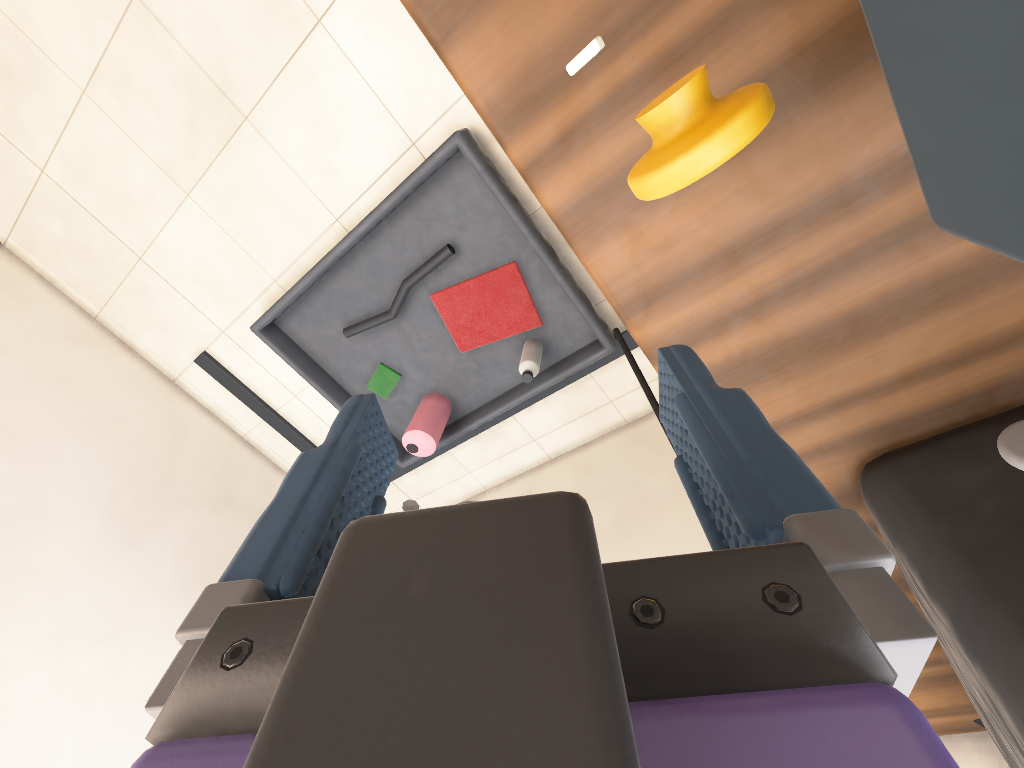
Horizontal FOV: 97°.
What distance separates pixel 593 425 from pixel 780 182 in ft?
4.10

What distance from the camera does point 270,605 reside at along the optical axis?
7.5cm

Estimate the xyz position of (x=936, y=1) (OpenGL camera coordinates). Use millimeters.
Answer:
(111, 100, -118)

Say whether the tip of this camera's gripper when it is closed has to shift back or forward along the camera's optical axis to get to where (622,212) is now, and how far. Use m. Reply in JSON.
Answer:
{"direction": "forward", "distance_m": 0.129}

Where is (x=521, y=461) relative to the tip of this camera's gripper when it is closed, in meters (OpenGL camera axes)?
(0.031, -0.268, -1.456)

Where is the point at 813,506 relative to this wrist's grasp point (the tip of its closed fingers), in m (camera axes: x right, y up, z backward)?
(0.053, -0.015, 0.075)

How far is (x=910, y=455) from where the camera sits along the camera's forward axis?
332mm

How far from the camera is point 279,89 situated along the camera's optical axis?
1.07 meters

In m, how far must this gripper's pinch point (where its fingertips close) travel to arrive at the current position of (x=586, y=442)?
1.40

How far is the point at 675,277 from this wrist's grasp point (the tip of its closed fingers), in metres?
0.20

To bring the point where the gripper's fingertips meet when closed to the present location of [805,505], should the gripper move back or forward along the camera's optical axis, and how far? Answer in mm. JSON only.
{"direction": "back", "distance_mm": 74}

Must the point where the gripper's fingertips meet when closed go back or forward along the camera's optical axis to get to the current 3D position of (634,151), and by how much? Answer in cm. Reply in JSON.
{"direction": "forward", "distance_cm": 11.0}

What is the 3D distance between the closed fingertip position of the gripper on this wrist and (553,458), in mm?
1454

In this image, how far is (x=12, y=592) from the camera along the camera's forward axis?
1.10 metres

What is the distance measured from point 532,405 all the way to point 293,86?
1044mm

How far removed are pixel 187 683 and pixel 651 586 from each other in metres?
0.07

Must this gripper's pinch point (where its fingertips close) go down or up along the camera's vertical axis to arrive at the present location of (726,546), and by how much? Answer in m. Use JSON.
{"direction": "down", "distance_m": 0.031}

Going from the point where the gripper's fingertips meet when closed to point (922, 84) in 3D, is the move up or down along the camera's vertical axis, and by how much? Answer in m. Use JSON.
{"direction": "up", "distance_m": 0.100}

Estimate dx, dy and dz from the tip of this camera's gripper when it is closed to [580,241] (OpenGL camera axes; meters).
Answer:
(0.043, 0.101, -0.142)

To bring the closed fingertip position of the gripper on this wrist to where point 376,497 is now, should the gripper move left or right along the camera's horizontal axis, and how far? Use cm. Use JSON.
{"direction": "left", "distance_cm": 4.5}
